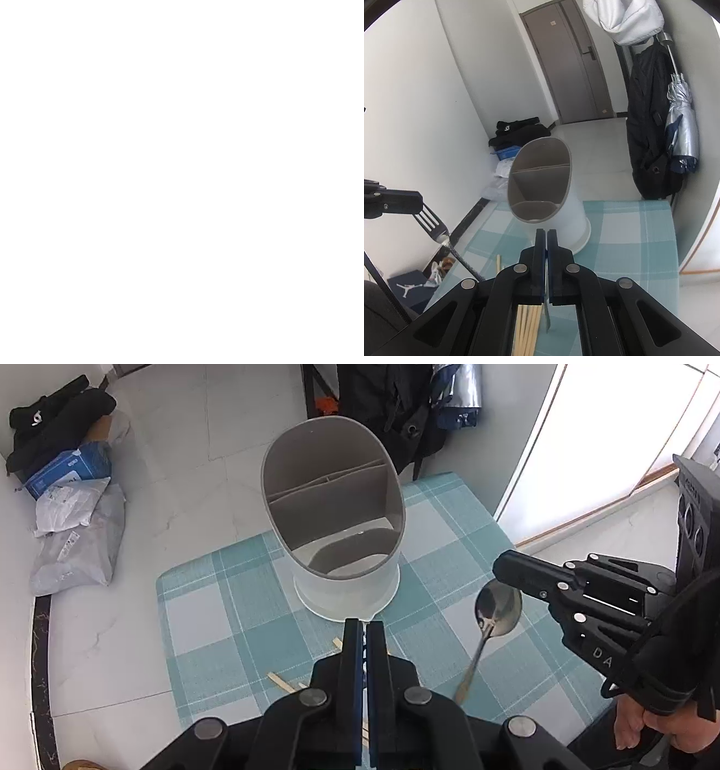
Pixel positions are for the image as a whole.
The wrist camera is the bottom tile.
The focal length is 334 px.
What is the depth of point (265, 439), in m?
1.17
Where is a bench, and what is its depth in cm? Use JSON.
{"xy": [210, 613], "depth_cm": 34.9}
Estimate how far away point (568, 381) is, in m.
0.34
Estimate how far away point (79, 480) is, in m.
0.85
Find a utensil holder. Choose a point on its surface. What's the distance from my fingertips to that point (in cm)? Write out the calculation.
Where the fingertips would meet: pixel (359, 636), depth ~ 13.1 cm
Utensil holder: pixel (334, 527), depth ~ 29.7 cm
Ahead = object depth - fingertip depth = 29.7 - 13.1 = 16.6 cm
Right of the fingertips ~ -2.3 cm
Down from the fingertips ~ -5.5 cm
Straight-line distance = sqrt(ahead**2 + right**2 + down**2) = sqrt(16.6**2 + (-2.3)**2 + (-5.5)**2) = 17.6 cm
